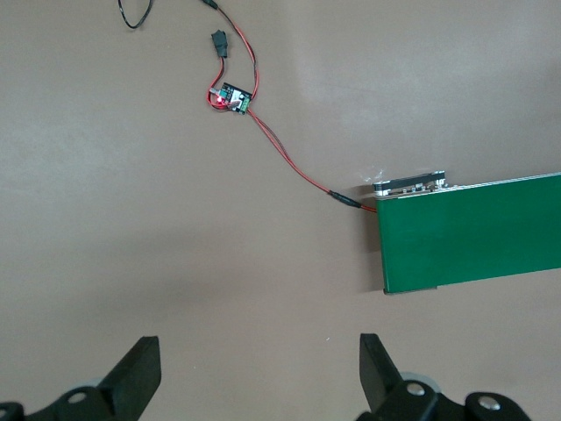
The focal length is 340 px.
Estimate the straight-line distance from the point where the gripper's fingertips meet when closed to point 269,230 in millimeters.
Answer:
421

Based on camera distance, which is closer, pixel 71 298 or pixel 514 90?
pixel 514 90

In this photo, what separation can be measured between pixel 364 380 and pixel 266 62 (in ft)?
1.672

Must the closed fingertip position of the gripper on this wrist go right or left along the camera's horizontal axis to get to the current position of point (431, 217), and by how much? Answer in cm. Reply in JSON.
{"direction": "right", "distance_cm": 23.5}

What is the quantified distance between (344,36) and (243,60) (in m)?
0.164

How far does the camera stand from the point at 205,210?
0.576 meters

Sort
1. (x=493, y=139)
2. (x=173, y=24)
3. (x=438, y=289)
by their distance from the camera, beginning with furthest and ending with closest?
(x=438, y=289)
(x=493, y=139)
(x=173, y=24)

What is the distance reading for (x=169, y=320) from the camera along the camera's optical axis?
0.607m

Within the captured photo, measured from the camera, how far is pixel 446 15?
533 millimetres

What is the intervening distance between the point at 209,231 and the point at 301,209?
0.163 meters

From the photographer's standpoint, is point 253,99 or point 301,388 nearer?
point 253,99

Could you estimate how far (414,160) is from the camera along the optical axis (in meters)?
0.569

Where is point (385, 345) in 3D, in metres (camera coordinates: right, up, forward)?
(0.188, -0.240, 0.623)

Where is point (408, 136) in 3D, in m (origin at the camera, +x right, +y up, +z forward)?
(0.209, 0.130, 0.563)

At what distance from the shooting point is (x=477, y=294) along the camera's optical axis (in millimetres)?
610

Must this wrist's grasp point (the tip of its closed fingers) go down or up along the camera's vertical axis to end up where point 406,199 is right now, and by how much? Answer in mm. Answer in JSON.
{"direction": "up", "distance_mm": 85}

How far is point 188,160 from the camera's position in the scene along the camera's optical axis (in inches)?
22.15

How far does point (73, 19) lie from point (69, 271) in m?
0.410

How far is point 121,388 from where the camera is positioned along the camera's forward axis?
0.377 ft

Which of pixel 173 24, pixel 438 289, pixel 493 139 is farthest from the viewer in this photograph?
pixel 438 289

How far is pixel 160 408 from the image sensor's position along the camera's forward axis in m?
0.635

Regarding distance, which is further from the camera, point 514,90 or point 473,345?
point 473,345

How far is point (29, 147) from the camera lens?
1.820 ft

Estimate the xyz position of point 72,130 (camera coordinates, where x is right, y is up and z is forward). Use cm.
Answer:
(-34.6, 13.8, 55.2)

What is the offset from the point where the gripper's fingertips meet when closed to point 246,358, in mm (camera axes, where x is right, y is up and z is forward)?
(-57, -202, 457)

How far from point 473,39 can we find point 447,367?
0.577m

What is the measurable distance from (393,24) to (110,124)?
483 mm
